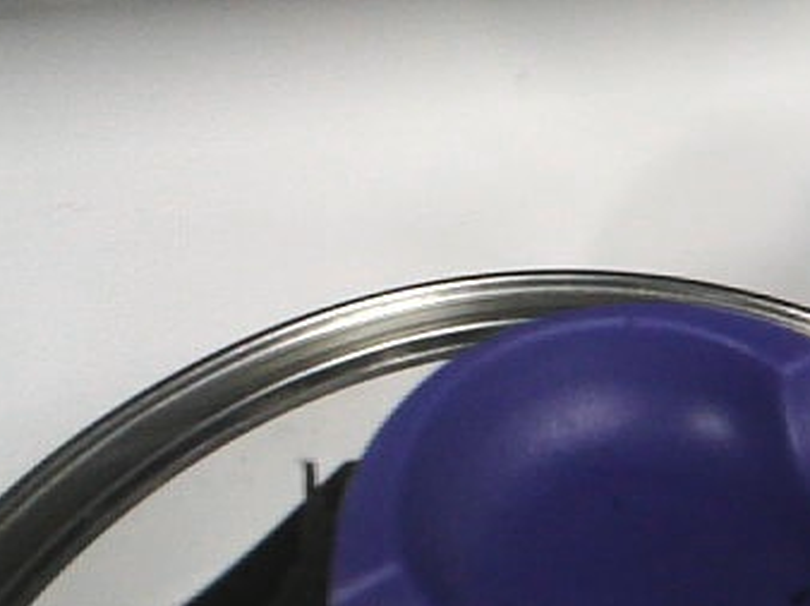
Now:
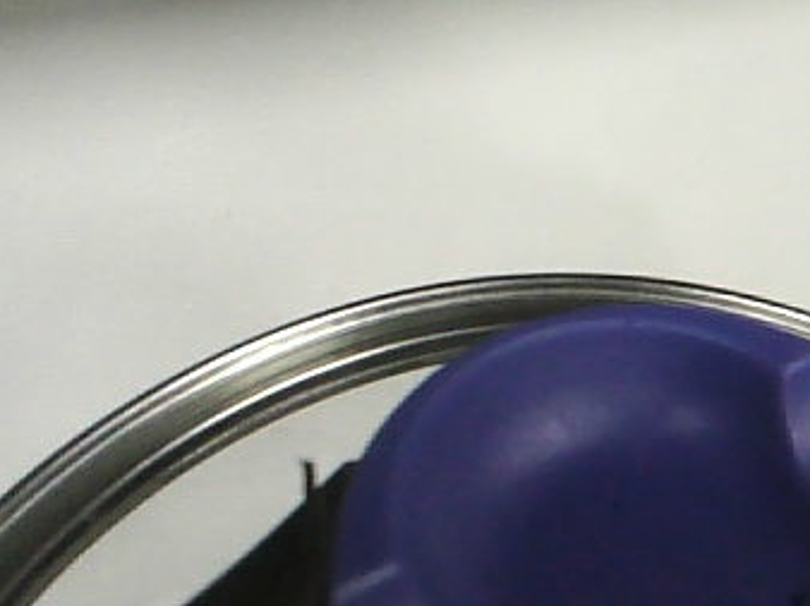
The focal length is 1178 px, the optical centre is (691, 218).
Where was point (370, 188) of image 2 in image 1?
out of view
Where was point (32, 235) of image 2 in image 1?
[684, 152]
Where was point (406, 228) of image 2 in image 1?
out of view
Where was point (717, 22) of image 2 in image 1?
out of view
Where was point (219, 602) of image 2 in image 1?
on the gripper
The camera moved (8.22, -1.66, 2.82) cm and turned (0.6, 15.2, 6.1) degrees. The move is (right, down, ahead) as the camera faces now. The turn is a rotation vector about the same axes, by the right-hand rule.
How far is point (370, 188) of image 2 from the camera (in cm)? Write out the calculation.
Match in image 1: out of view, so can't triangulate
Depth ≈ 38.8 cm
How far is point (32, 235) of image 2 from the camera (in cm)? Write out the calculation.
Match in image 1: (684, 152)
Lens distortion: small
With the camera's turn undone = (684, 152) rotated by (-0.6, -15.2, -6.1) degrees = (357, 180)
Shift in x = 357 - 32 = 325 px
Pixels from centre = 357 - 691 = -334 px
Depth = (focal length × move right - pixels from centre × move ahead) / shift = (1178 × 8.22 - (-334) × 2.82) / 325 = (9683.16 - (-941.88)) / 325 = 10625.04 / 325 = 32.7 cm
